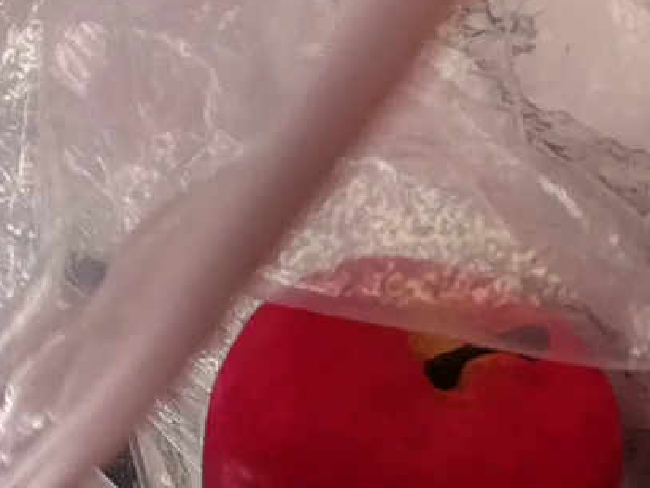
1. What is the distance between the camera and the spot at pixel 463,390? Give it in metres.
That's 0.083 metres.
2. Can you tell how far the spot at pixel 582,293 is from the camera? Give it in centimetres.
It's 10.8 centimetres away.
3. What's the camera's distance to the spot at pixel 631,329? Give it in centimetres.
It's roughly 9.7 centimetres from the lens.
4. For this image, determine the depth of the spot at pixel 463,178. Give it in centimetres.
Maybe 14.2 centimetres.
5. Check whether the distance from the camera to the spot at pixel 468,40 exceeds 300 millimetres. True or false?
False.
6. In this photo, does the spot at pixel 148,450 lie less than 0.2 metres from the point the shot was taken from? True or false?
False.
